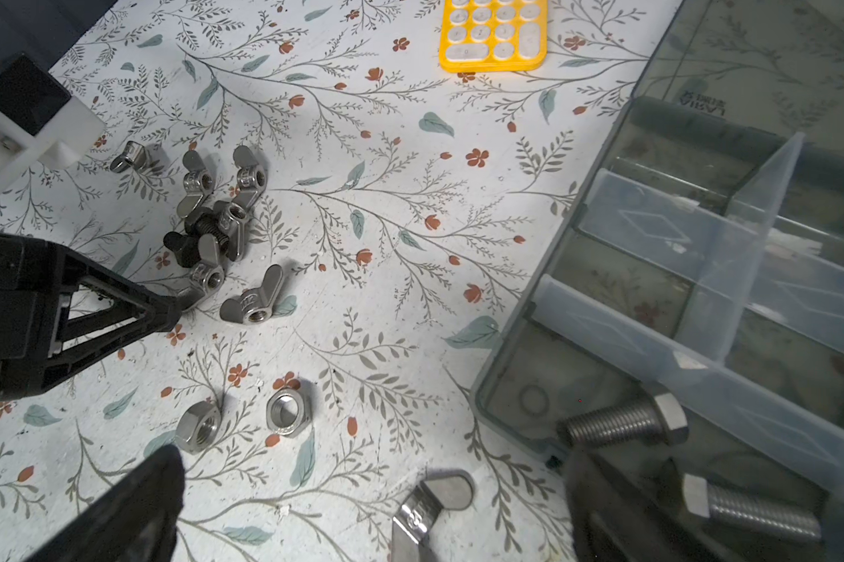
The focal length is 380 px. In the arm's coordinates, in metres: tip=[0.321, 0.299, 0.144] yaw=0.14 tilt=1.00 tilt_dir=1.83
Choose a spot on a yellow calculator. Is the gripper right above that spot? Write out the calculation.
Yellow calculator: at (495, 0)
Spot straight below the gripper: (416, 474)
Gap right in the image: about 0.092 m
Gap up in the image: about 0.337 m
Image right, in the arm's axes = (cos(yaw), sin(yaw)) = (cos(0.14), sin(0.14)) = (0.990, 0.140)
Image up, in the arm's axes = (-sin(yaw), cos(yaw)) = (-0.140, 0.990)
Move = gap right * image right + gap up * image up = 0.092 * (0.990, 0.140) + 0.337 * (-0.140, 0.990) = (0.044, 0.347) m
New position = tip + move = (0.321, 0.299) + (0.044, 0.347) = (0.365, 0.646) m
Distance to move = sqrt(0.044^2 + 0.347^2) = 0.350 m
Lined up (within 0.02 m)? 0.350 >= 0.02, so no
